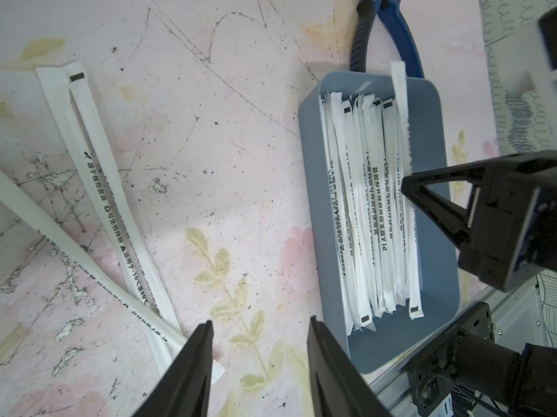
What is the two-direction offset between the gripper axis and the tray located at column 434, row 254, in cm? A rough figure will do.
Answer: It's 23 cm to the right and 10 cm down.
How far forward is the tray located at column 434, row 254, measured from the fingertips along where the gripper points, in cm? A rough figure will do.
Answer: 18 cm from the fingertips.
